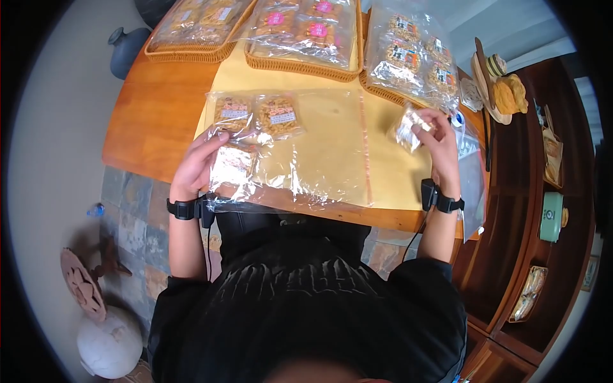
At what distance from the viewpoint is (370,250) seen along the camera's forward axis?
3.899 ft

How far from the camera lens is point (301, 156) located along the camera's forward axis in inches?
14.67

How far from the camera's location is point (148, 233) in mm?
953

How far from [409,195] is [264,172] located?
1.032 feet

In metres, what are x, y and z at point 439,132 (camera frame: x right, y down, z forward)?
(0.260, -0.112, 0.315)

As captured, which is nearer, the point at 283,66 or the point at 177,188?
the point at 177,188

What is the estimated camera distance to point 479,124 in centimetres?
46.3

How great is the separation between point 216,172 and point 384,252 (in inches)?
45.91

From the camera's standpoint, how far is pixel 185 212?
0.306 m

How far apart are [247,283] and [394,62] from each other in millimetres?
470

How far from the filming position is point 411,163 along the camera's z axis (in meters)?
0.404

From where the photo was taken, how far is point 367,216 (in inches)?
15.76

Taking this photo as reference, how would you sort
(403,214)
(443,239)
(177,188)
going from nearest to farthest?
(177,188), (443,239), (403,214)

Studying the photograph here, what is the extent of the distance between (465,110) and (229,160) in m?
0.694

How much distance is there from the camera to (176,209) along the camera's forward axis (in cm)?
29.7

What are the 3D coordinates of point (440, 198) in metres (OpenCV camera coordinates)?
(0.265, 0.018, 0.333)

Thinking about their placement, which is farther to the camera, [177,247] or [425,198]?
[425,198]

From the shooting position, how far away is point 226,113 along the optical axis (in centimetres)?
29.9

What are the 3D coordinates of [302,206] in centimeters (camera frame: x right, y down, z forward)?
(-1.1, 3.2, 37.2)

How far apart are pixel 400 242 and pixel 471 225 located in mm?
764

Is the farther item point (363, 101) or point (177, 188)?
point (363, 101)

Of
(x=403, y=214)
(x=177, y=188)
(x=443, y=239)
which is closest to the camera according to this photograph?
(x=177, y=188)

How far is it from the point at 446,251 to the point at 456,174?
175 millimetres
